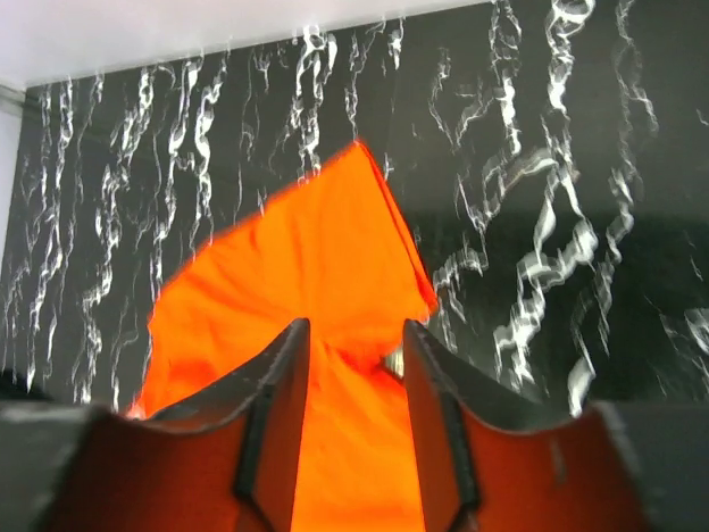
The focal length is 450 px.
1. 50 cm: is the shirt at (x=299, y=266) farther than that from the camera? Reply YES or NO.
NO
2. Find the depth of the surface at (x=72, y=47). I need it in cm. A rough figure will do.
roughly 50 cm
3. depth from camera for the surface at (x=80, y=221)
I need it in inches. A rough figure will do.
roughly 22 in
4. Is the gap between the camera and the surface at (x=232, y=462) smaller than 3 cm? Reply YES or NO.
NO
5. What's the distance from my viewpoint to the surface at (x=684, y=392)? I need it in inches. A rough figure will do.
roughly 10 in
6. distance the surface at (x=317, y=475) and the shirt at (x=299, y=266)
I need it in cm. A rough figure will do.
roughly 18 cm
